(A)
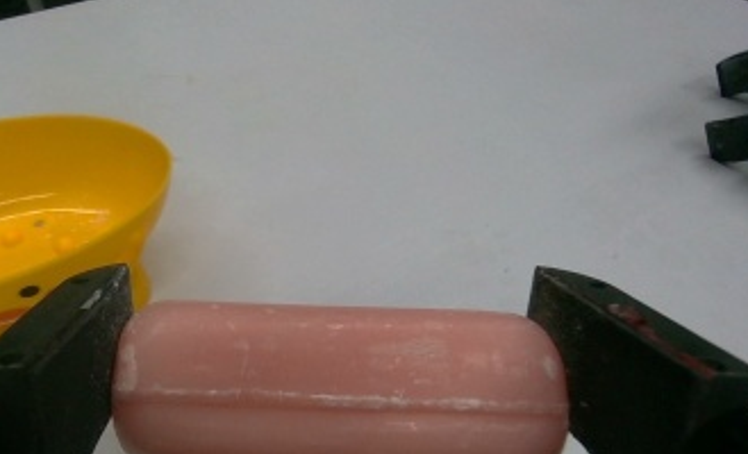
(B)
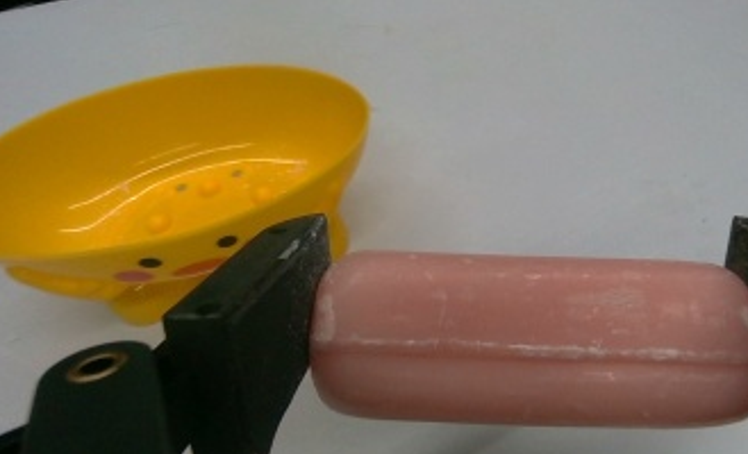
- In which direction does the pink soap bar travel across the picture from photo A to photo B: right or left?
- right
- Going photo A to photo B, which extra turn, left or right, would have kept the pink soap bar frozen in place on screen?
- right
